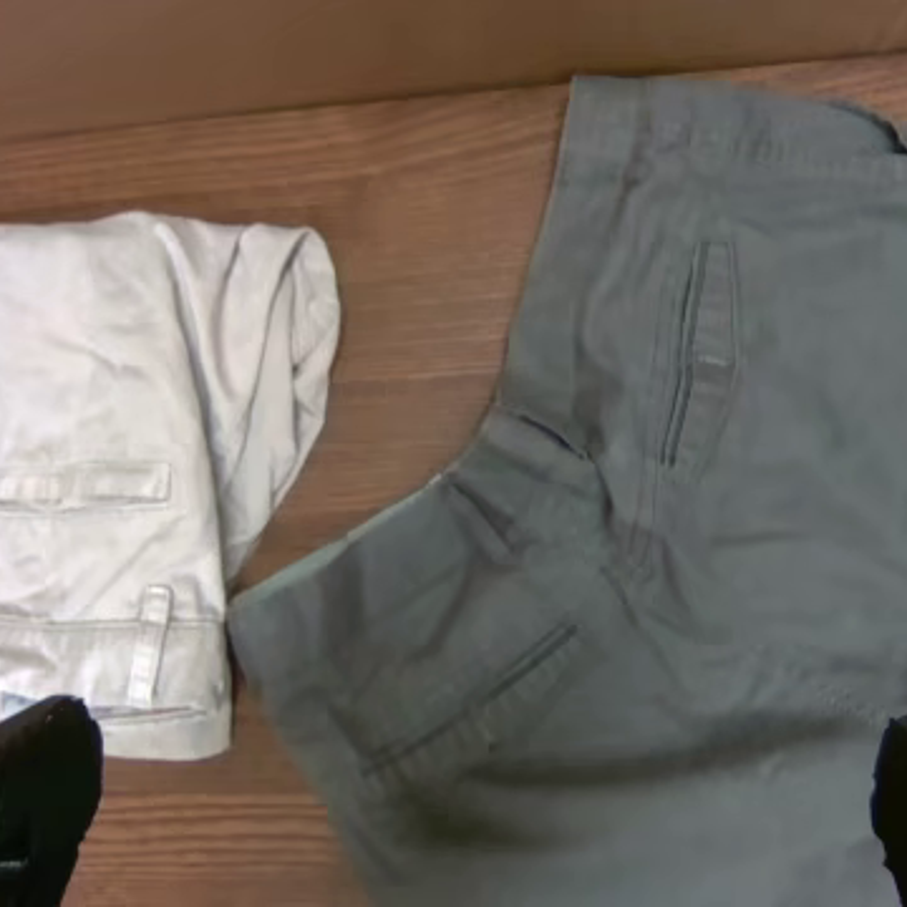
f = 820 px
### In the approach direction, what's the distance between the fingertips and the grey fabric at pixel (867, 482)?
~29.4 centimetres

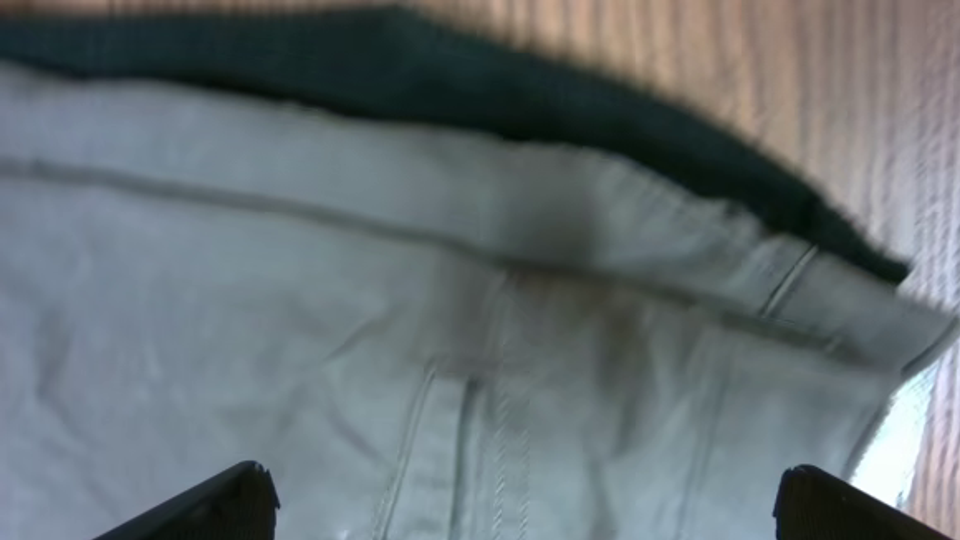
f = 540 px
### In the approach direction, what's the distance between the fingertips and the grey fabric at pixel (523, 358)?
~6.1 centimetres

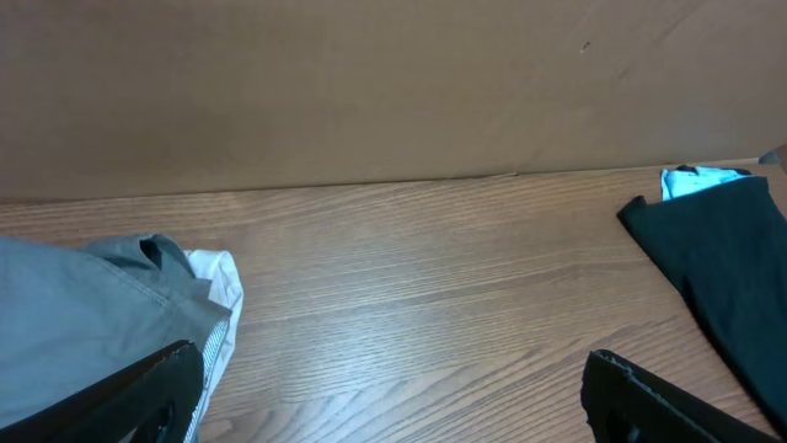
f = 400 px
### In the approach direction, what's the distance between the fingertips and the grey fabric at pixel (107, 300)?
~18.8 centimetres

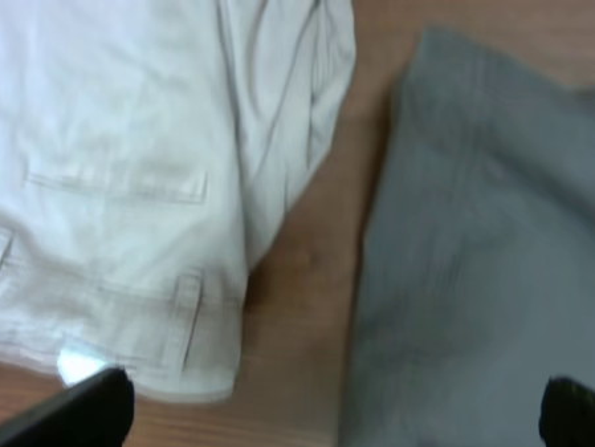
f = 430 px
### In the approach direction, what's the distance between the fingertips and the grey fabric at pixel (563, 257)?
~16.1 centimetres

